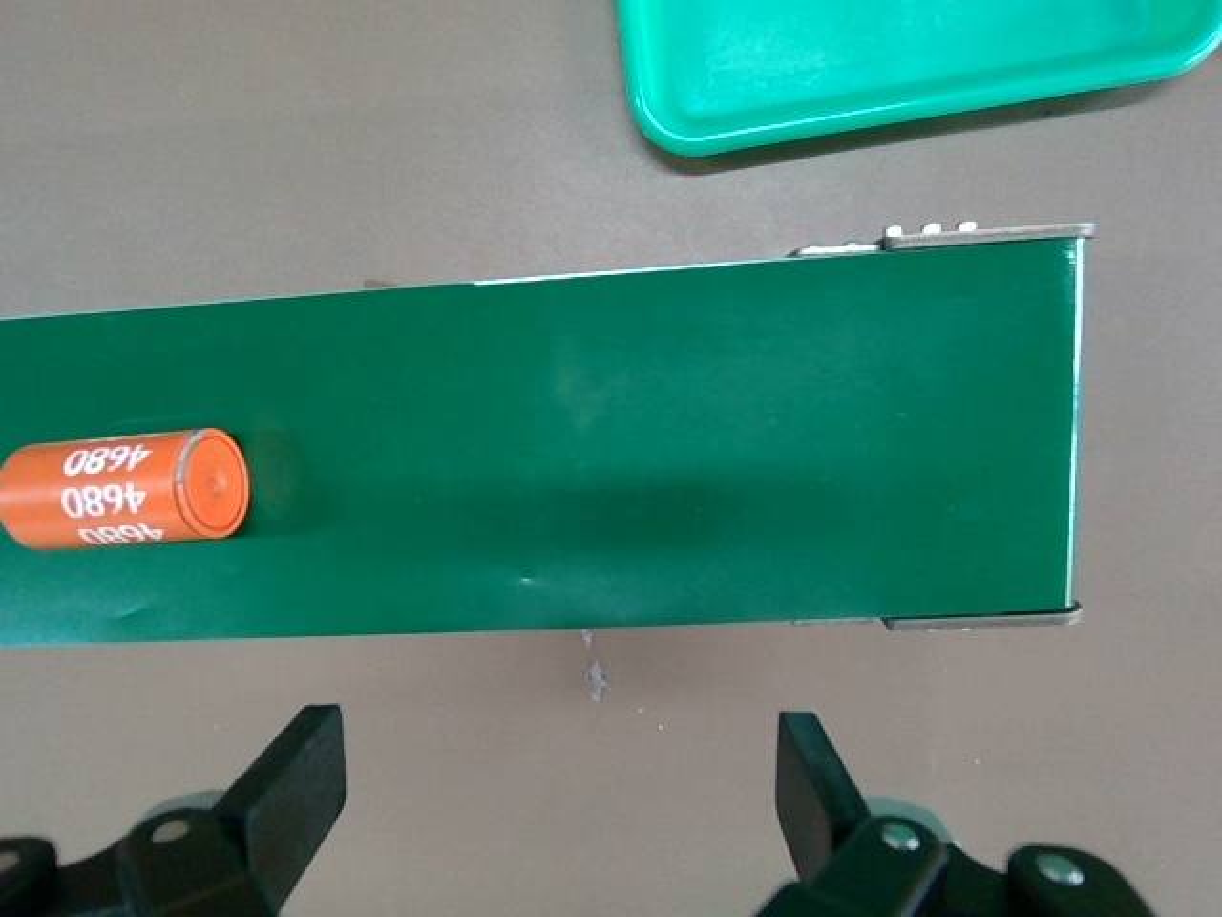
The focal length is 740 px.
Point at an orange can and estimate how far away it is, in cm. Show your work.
Pixel: (155, 488)
Edges: (119, 438), (128, 543)
Size in pixels = √((128 - 119)² + (543 - 438)²) = 105 px
Physical size ≈ 4.2 cm
Distance from the camera = focal length · physical size / size in pixels = 740 · 4.2 / 105 = 29.6 cm
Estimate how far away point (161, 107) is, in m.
0.37
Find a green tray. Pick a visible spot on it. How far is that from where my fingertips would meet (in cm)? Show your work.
Where the fingertips would meet: pixel (566, 730), depth ≈ 16.4 cm
Green tray: pixel (728, 75), depth ≈ 34.1 cm
Forward = object depth - fingertip depth = 34.1 - 16.4 = 17.7 cm
Right of the fingertips ≈ 6.3 cm
Down from the fingertips ≈ -23.9 cm
Distance = √(forward² + right² + down²) = √(17.7² + 6.3² + (-23.9)²) = 30.4 cm
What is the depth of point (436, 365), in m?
0.30
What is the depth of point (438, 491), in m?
0.31
